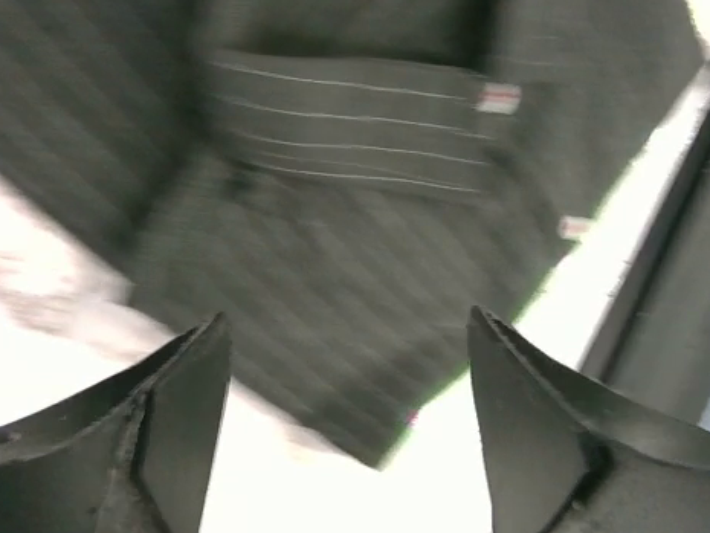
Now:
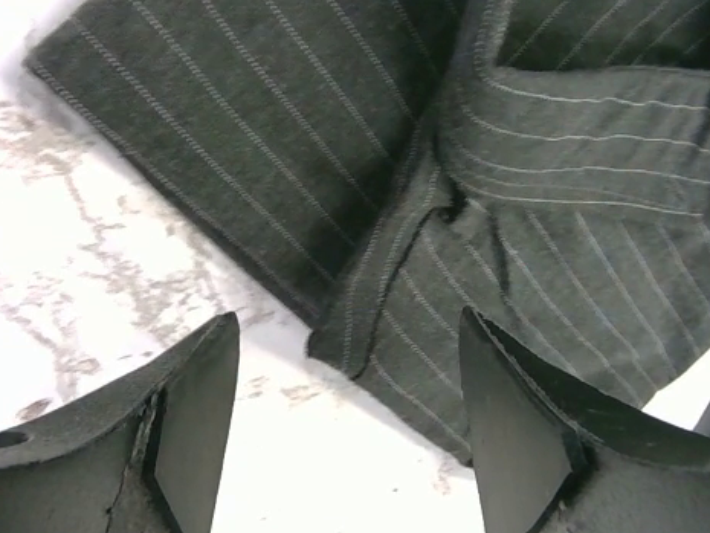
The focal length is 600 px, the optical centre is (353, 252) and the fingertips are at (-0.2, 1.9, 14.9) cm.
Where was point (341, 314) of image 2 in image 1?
[157, 271]
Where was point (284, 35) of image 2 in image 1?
[89, 40]
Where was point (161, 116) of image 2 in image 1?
out of view
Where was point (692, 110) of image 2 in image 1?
[447, 99]
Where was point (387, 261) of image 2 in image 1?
[189, 225]
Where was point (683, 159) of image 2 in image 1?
[453, 142]
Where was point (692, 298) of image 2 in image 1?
[495, 269]
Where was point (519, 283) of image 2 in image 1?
[328, 250]
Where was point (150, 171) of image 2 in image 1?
out of view
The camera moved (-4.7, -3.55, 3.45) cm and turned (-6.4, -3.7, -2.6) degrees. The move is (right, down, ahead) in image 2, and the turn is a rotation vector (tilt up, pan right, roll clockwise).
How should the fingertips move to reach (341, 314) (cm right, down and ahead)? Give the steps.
Match in image 1: (157, 271)
Lens distortion: small
With the camera's turn undone = (157, 271) rotated by (6.4, 3.7, 2.6) degrees = (199, 196)
Parallax in x = 199 - 341 = -142 px
Pixels from centre = 199 - 353 = -154 px
Depth = (focal length · move right - pixels from centre · move ahead) / parallax = (600 · (-4.7) - (-154) · 3.45) / (-142) = (-2820 - (-531.3)) / (-142) = -2288.7 / (-142) = 16.1 cm
Right of the camera = (x - centre x) · depth / focal length = (341 - 353) · 16.1 / 600 = -0.3 cm
Down from the camera = (y - centre y) · depth / focal length = (314 - 252) · 16.1 / 600 = 1.7 cm
From the fingertips = (right, down, depth) - fingertips = (-0.3, 1.7, 16.1) - (-0.2, 1.9, 14.9) = (-0.1, -0.2, 1.2) cm
Between the fingers? maybe
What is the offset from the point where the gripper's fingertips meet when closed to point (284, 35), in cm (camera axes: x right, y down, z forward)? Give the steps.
Match in image 1: (89, 40)
Lens distortion: small
With the camera's turn undone = (89, 40) rotated by (6.4, 3.7, 2.6) degrees = (134, -43)
Parallax in x = 134 - 284 = -150 px
Pixels from centre = 134 - 353 = -219 px
Depth = (focal length · move right - pixels from centre · move ahead) / parallax = (600 · (-4.7) - (-219) · 3.45) / (-150) = (-2820 - (-755.55)) / (-150) = -2064.45 / (-150) = 13.8 cm
Right of the camera = (x - centre x) · depth / focal length = (284 - 353) · 13.8 / 600 = -1.6 cm
Down from the camera = (y - centre y) · depth / focal length = (35 - 252) · 13.8 / 600 = -5.0 cm
From the fingertips = (right, down, depth) - fingertips = (-1.6, -5.0, 13.8) - (-0.2, 1.9, 14.9) = (-1.4, -6.9, -1.1) cm
Between the fingers? no
